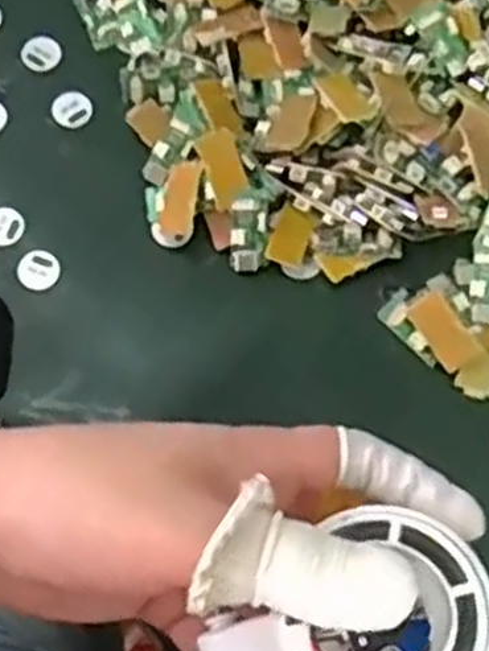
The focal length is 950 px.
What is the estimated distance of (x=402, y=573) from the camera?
24.3 cm

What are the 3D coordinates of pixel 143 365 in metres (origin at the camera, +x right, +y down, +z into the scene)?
(-0.041, 0.016, 0.378)

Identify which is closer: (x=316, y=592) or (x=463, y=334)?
(x=316, y=592)

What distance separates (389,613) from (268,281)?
17.6 cm

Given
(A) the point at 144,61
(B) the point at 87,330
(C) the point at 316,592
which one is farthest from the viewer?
(A) the point at 144,61

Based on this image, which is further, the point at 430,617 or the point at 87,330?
the point at 87,330

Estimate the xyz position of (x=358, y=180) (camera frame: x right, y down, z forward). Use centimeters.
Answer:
(4.6, -5.9, 39.5)

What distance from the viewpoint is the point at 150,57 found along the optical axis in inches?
16.67

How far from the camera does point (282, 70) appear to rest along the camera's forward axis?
1.364 feet

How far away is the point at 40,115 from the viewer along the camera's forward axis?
0.419 meters

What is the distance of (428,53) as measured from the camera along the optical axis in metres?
0.426

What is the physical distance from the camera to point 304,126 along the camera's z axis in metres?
0.403

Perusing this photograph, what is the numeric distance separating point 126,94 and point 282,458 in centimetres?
20.4

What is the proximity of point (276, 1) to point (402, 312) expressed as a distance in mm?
149

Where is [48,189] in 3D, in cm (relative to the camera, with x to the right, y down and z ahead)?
(-8.5, -5.9, 40.8)

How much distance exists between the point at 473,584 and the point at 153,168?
0.749 feet

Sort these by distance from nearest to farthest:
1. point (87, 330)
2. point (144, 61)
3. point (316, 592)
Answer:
1. point (316, 592)
2. point (87, 330)
3. point (144, 61)

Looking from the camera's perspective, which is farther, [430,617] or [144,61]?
[144,61]

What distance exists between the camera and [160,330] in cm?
38.3

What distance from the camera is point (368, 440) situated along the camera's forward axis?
0.299 meters

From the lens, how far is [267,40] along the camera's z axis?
42.0 cm

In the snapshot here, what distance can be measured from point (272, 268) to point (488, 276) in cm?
8.5

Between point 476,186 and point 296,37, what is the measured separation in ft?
0.332
